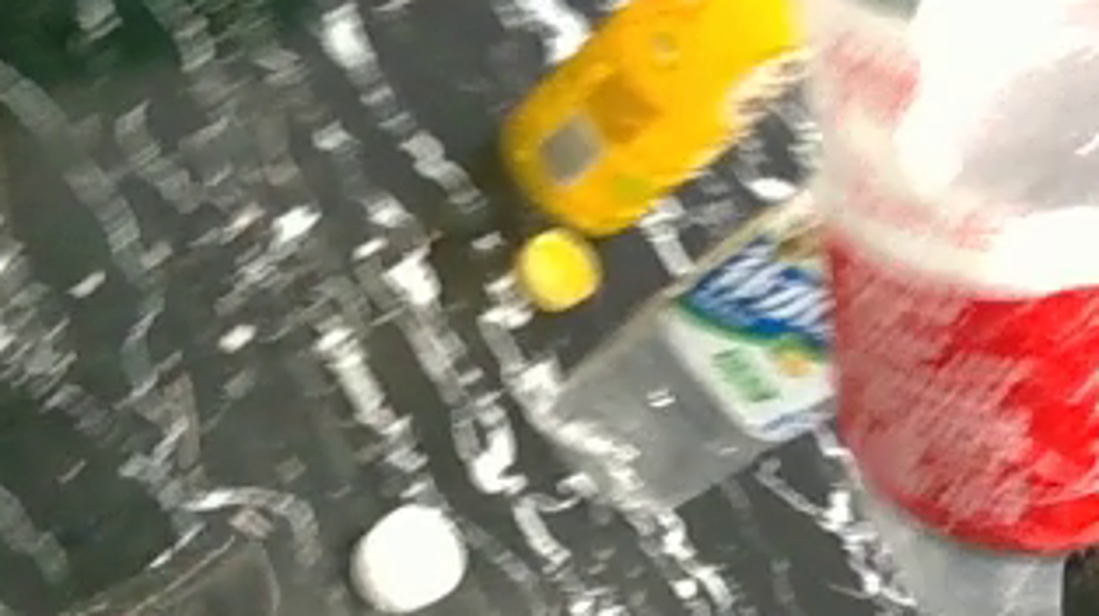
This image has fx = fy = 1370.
If this image were mirrored left-to-right, would the yellow bottle @ (652, 113) then be to the left or right of the loose white cap @ (407, 558)? Answer in JSON. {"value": "left"}
To push the loose white cap @ (407, 558) closer to the yellow bottle @ (652, 113), which way in the camera image should the gripper shove it, right or left? Answer in JSON. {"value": "right"}
Were the photo printed and hung upside down on a wall, which of the yellow bottle @ (652, 113) or the loose white cap @ (407, 558) would be seen nearer the floor? Answer in JSON. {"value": "the yellow bottle"}
